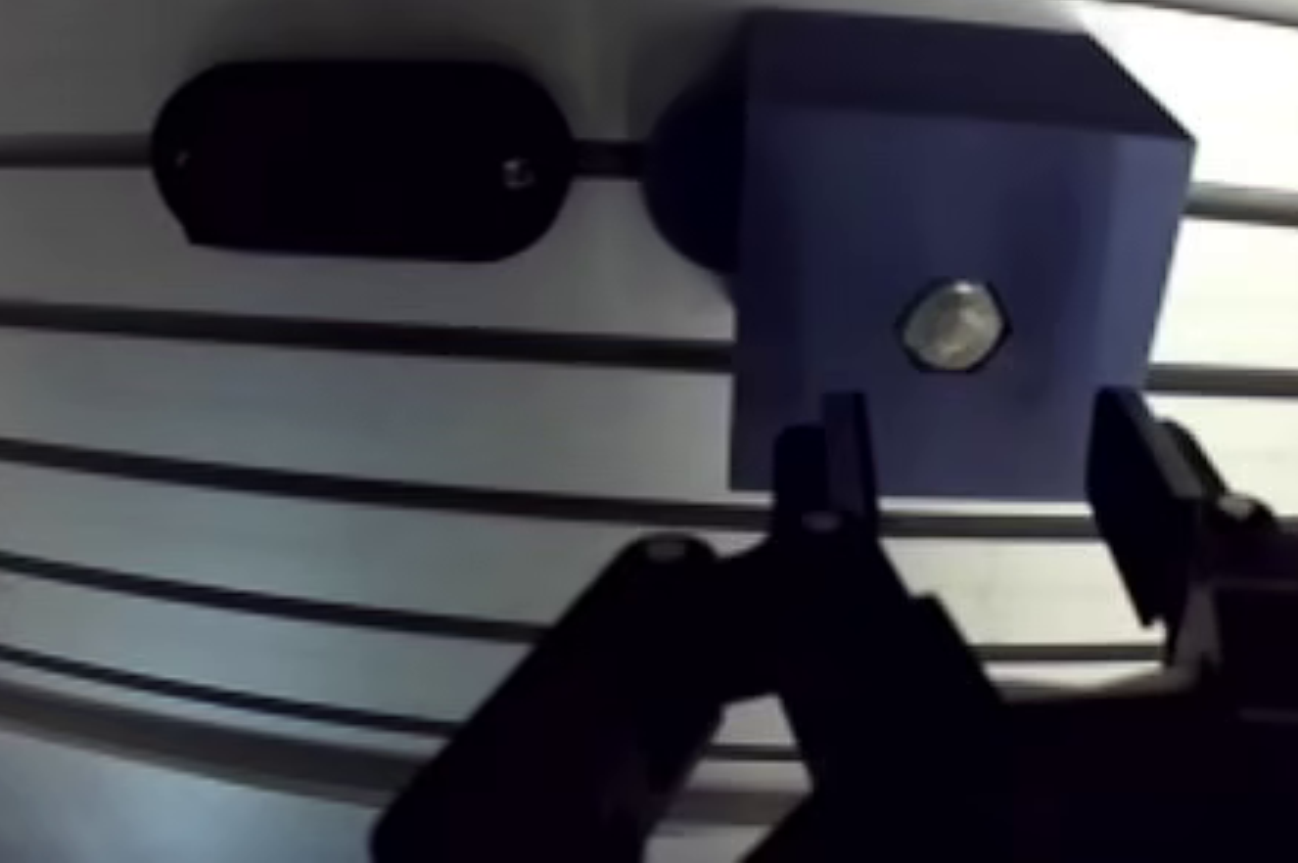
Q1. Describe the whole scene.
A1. A dark two-fingered gripper reaches in from the bottom right towards a blue block with a shiny hexagonal piece in its face. To the left of the block is a black part with rounded ends and small screws. Behind them is a pale surface crossed by dark parallel lines, brightly lit on the right and dim on the left.

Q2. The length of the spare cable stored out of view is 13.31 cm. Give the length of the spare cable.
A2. The spare cable is 13.31 cm long.

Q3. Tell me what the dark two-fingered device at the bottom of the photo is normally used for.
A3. Grasping and holding objects

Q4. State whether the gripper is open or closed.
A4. The gripper is open, with a clear gap between its two fingers.

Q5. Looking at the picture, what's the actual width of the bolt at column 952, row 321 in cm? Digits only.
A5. 2

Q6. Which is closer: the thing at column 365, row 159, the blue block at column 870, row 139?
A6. blue block

